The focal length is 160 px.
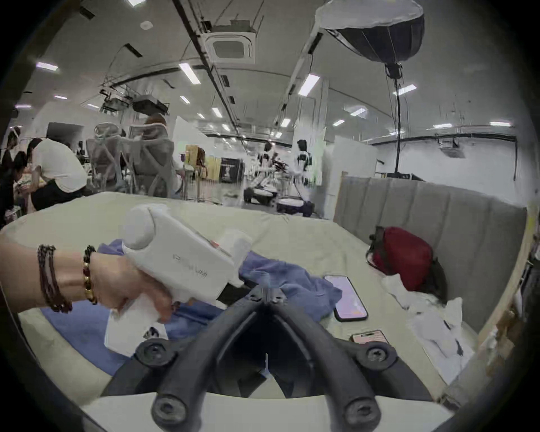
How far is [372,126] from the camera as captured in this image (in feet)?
18.254

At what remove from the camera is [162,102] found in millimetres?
4638

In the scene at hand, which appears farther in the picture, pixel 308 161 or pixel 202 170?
pixel 308 161

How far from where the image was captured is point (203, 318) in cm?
20.9

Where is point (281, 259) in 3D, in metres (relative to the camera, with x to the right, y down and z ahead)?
(0.036, 0.132, 0.482)

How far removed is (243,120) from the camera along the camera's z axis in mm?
7071

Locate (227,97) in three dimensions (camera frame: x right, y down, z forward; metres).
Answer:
(-1.912, -5.298, 5.684)

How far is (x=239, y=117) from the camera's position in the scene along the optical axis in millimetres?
6954

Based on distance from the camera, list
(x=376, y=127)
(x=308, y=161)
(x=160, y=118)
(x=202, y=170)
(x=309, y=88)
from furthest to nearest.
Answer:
(x=376, y=127)
(x=309, y=88)
(x=308, y=161)
(x=202, y=170)
(x=160, y=118)

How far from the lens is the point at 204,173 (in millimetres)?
2082

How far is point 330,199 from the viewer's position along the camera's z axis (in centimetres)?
296.9

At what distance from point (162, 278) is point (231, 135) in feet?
27.007

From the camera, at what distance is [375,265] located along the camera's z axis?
480 millimetres

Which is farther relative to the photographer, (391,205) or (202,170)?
(202,170)

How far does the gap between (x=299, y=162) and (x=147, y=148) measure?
243.5 centimetres

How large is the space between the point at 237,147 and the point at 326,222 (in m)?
7.207

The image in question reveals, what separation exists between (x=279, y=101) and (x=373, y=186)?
23.195 feet

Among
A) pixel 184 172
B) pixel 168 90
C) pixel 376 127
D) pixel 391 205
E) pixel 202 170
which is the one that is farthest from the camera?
pixel 376 127

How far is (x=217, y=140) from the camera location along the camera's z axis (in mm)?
7013

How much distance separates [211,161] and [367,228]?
710.4 centimetres

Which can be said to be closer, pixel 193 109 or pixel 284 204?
pixel 284 204

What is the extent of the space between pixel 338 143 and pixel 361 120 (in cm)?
482.5

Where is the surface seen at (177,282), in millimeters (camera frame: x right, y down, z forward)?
(-73, 52, 106)
